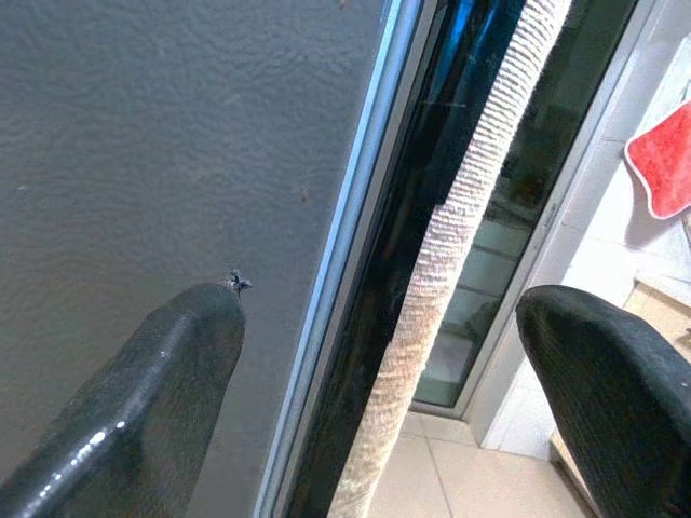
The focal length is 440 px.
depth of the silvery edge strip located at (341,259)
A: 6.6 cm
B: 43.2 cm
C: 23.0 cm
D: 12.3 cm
D
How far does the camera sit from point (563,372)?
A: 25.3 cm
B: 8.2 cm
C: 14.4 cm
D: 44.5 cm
B
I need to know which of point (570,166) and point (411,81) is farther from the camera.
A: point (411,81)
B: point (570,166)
B
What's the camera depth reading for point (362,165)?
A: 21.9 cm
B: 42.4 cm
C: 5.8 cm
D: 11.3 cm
D
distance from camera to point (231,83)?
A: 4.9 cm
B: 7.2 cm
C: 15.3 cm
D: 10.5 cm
D
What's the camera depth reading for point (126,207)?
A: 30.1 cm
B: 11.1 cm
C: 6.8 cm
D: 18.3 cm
B
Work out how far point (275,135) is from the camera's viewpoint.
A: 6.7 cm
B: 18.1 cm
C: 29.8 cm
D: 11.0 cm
D
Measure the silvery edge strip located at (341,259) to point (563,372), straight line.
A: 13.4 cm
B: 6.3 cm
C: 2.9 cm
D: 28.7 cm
B
